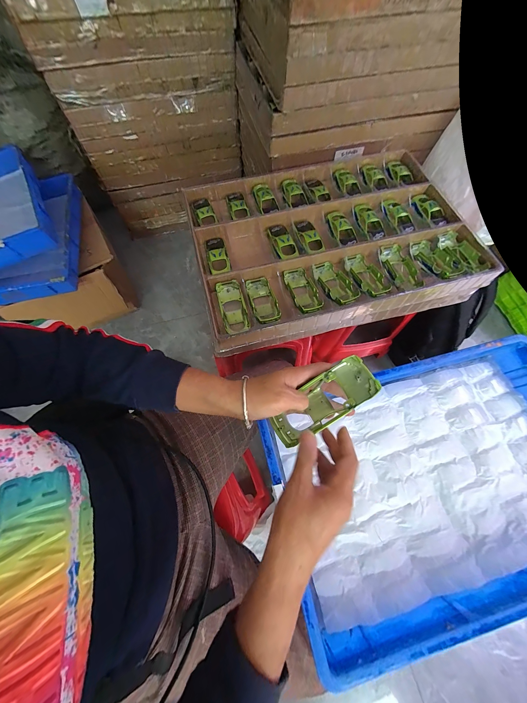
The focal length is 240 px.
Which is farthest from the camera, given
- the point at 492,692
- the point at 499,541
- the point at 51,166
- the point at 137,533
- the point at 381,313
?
the point at 51,166

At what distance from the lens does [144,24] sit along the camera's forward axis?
0.745m

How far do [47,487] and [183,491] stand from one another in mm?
223

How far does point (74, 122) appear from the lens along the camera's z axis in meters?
0.866

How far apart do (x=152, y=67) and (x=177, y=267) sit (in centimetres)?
68.0

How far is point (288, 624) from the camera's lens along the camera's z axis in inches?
7.60

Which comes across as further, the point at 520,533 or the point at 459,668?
the point at 459,668

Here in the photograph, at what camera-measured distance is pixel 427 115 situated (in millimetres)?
757

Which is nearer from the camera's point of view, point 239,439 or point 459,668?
point 239,439

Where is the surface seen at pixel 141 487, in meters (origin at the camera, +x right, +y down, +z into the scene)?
(-0.166, 0.186, 0.326)

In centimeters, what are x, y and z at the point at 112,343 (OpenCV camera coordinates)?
(-18.6, -1.0, 29.4)

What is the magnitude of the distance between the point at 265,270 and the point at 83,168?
1212mm

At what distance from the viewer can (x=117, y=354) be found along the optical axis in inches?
11.39

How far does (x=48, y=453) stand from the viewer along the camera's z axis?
0.182m

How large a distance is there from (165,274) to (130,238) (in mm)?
292

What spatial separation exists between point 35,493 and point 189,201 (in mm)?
691

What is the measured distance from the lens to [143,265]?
3.970 feet

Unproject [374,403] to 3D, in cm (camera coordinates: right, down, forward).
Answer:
(21.8, 10.2, 47.1)

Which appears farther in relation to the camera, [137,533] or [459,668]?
[459,668]

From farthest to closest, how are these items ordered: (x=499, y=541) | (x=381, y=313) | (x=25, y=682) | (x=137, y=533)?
(x=381, y=313) > (x=499, y=541) > (x=137, y=533) > (x=25, y=682)

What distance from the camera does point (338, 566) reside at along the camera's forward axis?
0.373m

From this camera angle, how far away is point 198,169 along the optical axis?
1.139 metres

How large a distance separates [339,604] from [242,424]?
0.302 metres
